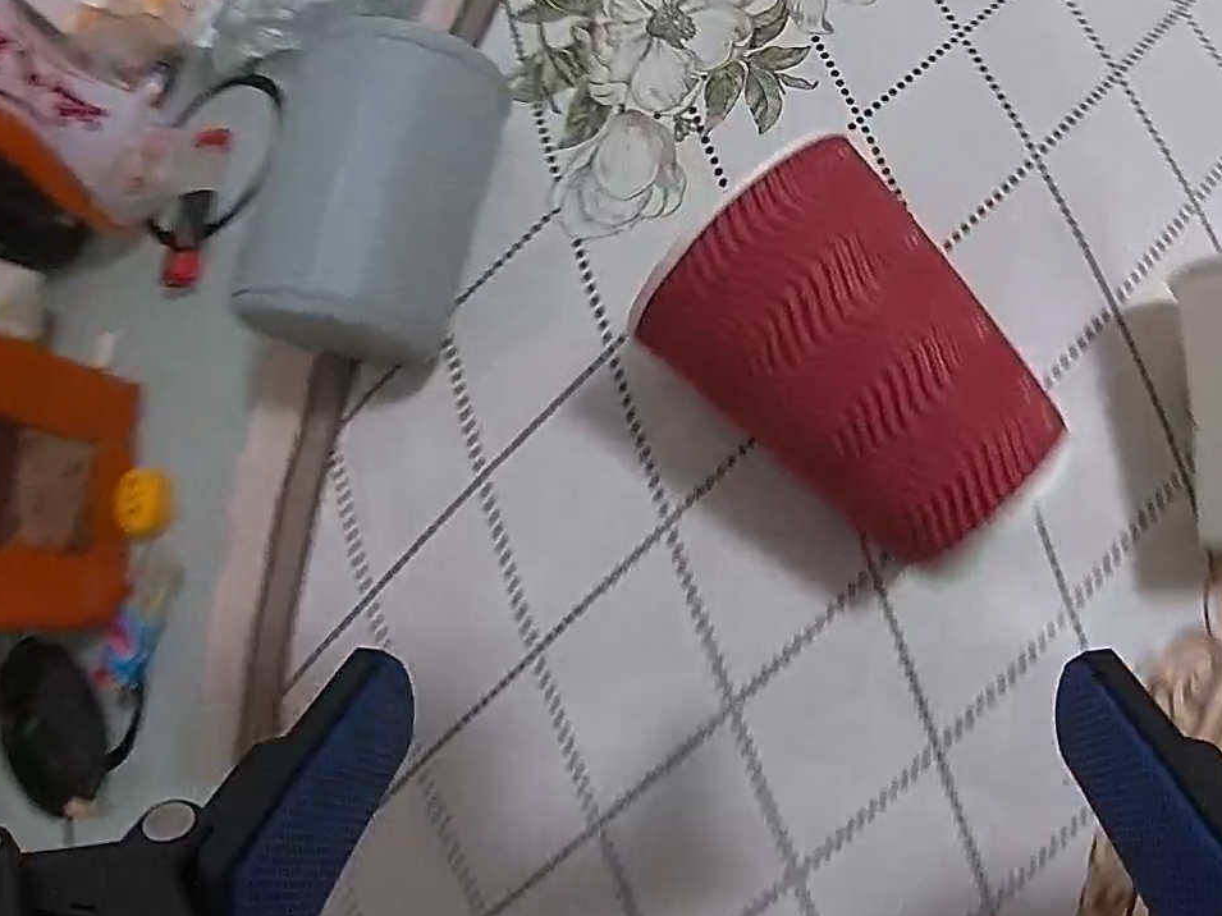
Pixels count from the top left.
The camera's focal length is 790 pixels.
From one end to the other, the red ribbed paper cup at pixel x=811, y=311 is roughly 10.2 cm.
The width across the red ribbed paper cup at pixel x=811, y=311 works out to 6.8 cm.
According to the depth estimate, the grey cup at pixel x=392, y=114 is 21.8 cm from the camera.
